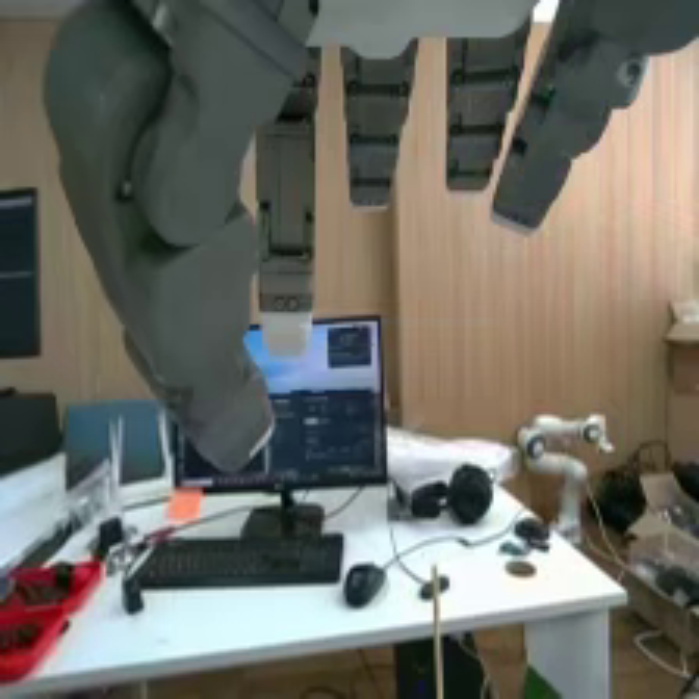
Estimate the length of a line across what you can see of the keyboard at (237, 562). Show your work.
Real span ≈ 43.4 cm
Opposite edges: (141, 566), (341, 559)
Span in pixels = sqrt((341 - 141)^2 + (566 - 559)^2) = 200 px
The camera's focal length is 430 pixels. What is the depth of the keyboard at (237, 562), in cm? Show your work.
Distance from the camera = focal length * real span / span in pixels = 430 * 43.4 / 200 = 93.3 cm
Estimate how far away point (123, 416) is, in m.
2.443
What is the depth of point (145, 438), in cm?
243.4
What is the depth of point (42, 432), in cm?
117.2
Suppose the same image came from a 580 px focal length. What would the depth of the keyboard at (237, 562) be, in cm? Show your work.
Distance from the camera = focal length * real span / span in pixels = 580 * 43.4 / 200 = 125.9 cm
